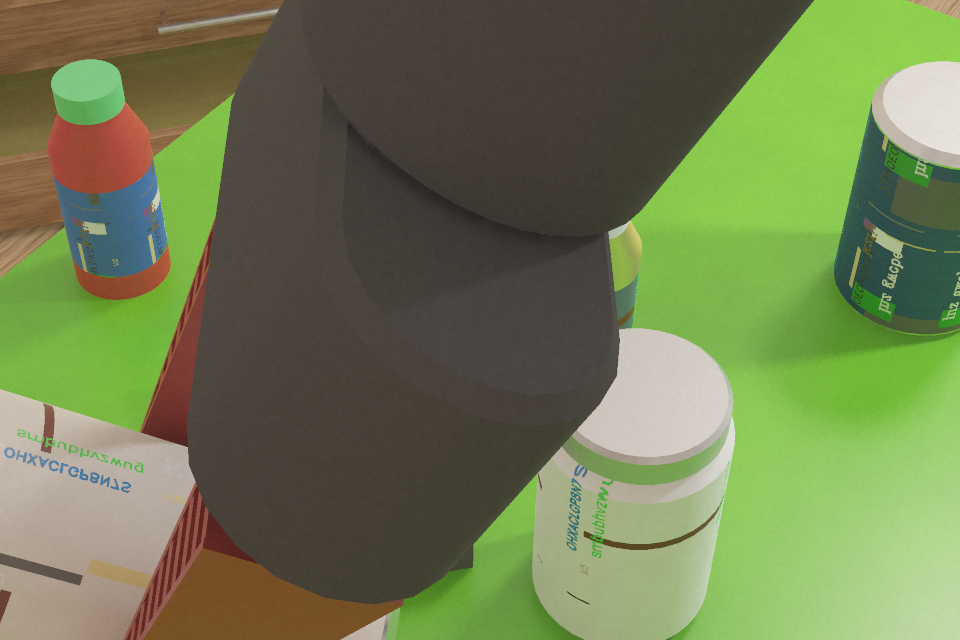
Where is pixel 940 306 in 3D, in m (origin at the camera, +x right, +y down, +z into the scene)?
(0.212, -0.006, 0.749)

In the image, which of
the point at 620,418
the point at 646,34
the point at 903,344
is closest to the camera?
the point at 646,34

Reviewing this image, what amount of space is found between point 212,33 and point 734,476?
1229 mm

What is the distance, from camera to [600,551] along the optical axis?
0.599 metres

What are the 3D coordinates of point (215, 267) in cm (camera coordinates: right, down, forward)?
(-4.9, -1.0, 30.4)

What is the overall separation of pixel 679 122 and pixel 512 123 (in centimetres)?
2.7

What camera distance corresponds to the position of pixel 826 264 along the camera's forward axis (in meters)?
0.802

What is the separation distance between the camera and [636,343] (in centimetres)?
60.1

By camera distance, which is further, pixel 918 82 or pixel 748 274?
pixel 748 274

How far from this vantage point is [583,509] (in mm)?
587

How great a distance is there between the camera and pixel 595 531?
1.942 feet

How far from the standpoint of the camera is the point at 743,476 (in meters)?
0.708

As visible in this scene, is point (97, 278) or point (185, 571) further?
point (97, 278)

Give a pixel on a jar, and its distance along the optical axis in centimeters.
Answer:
(637, 496), 57.4 centimeters

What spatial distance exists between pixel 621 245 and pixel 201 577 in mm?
429

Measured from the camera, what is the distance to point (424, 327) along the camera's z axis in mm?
242

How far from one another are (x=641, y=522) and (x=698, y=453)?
0.115 feet

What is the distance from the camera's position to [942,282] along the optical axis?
738mm
